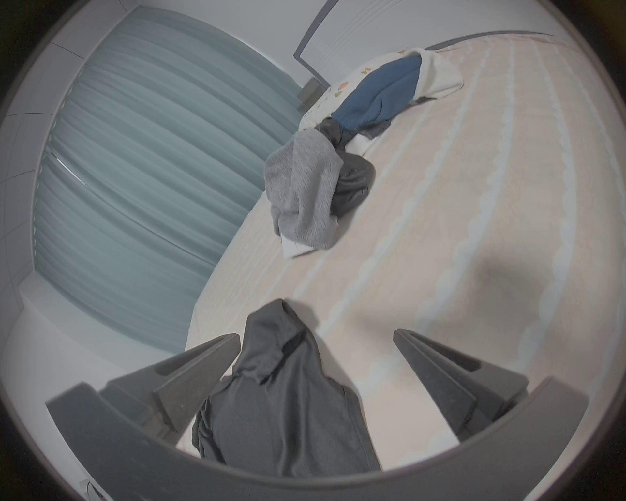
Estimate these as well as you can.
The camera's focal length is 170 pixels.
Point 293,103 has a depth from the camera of 114.3 cm.
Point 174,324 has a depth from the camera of 147.6 cm.
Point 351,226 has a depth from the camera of 22.6 cm.
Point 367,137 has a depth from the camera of 30.2 cm.
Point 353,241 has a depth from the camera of 20.9 cm.
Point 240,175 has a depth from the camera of 121.0 cm.
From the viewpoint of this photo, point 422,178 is 16.9 cm away.
